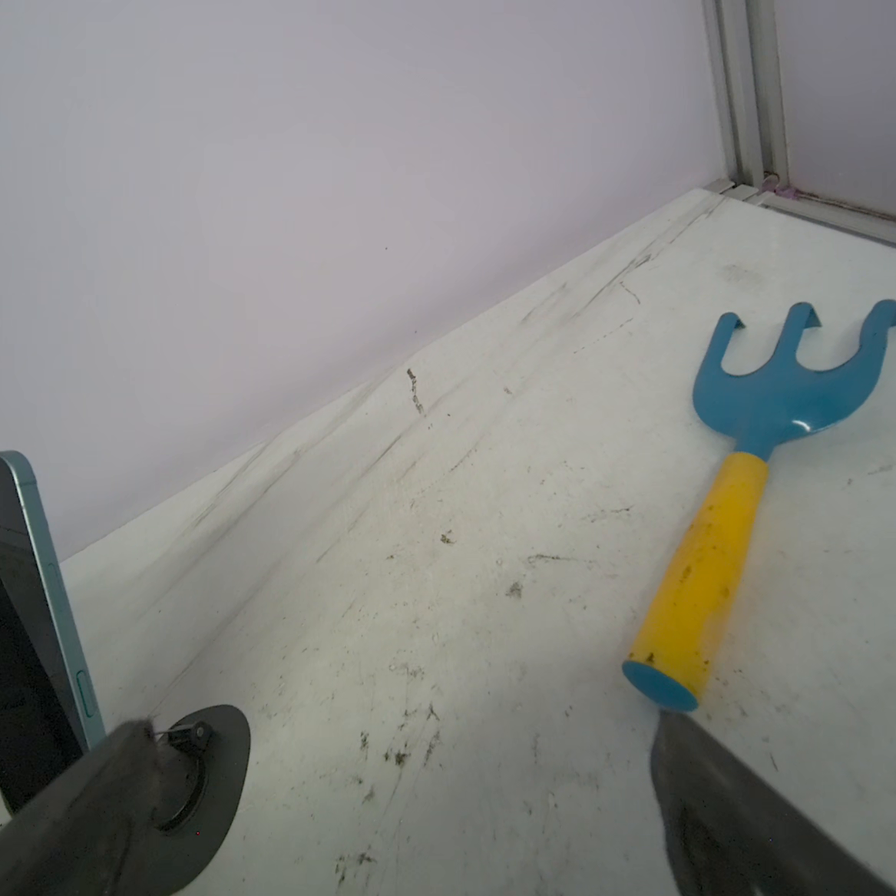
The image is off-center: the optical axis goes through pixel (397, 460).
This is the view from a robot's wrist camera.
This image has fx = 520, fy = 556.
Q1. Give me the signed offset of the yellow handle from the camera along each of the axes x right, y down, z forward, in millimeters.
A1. (92, 67, 174)

